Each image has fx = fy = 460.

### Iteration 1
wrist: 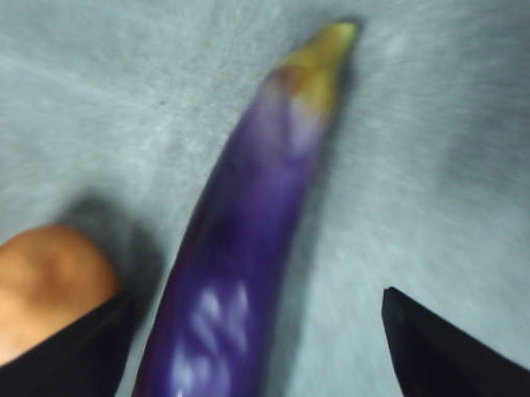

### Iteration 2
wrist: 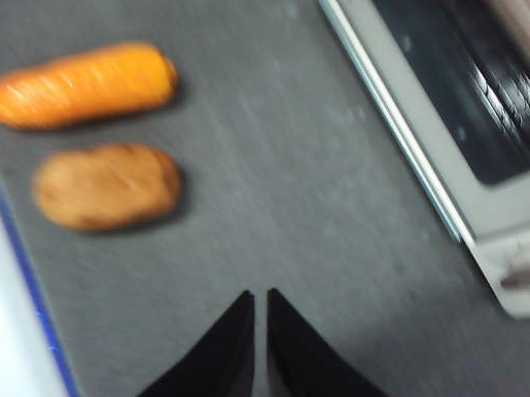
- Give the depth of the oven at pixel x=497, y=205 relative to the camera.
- About 34.1 centimetres.
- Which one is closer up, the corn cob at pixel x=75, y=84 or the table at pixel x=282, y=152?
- The corn cob.
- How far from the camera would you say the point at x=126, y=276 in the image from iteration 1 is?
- About 19.4 centimetres.
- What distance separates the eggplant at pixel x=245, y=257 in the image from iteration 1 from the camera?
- About 14.4 centimetres.
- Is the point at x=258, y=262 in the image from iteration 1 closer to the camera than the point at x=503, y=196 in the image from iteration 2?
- Yes.
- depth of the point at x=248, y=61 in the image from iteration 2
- About 41.3 centimetres.
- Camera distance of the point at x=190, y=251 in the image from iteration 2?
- About 35.1 centimetres.
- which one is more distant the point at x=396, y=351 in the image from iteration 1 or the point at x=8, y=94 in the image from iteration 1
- The point at x=8, y=94 in the image from iteration 1.
